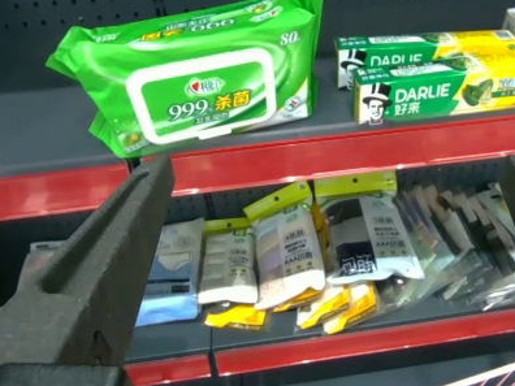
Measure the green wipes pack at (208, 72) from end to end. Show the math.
Physical span ≈ 18.8 cm
Endpoints: (89, 94), (313, 54)
Span in the image = √((313 - 89)² + (94 - 54)²) = 228 px
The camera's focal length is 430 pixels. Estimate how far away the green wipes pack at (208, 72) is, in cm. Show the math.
Distance from the camera = focal length · physical span / span in the image = 430 · 18.8 / 228 = 35.5 cm
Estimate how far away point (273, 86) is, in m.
0.379
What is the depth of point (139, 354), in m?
0.690
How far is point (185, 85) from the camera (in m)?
0.342
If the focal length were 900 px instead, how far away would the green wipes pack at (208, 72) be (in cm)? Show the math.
Distance from the camera = focal length · physical span / span in the image = 900 · 18.8 / 228 = 74.2 cm
